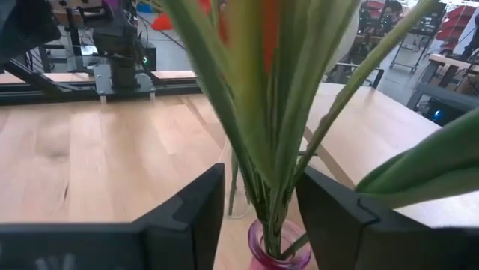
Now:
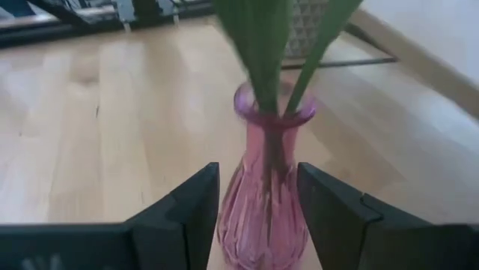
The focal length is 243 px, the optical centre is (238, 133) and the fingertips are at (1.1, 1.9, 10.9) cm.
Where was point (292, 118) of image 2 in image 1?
[290, 259]
